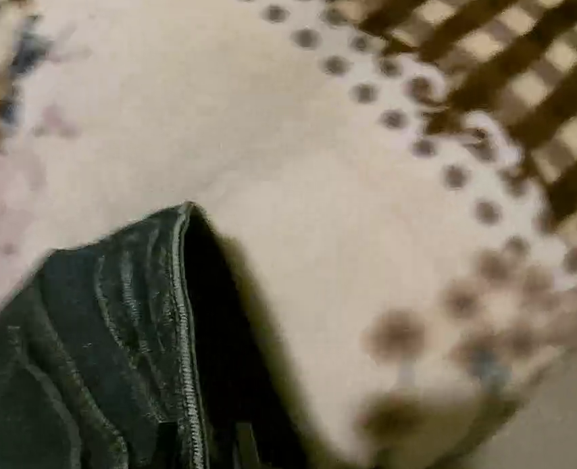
point (x=69, y=36) distance from viewpoint:
26.2cm
distance point (x=69, y=36) to point (x=28, y=440):
29.3cm
range to point (x=93, y=162):
24.5cm
point (x=373, y=145) camera distance:
19.9cm
est. distance point (x=373, y=145) to point (x=283, y=394):
13.0cm
point (x=28, y=440) depth estimate:
20.3cm
viewer distance to point (x=93, y=16):
25.5cm
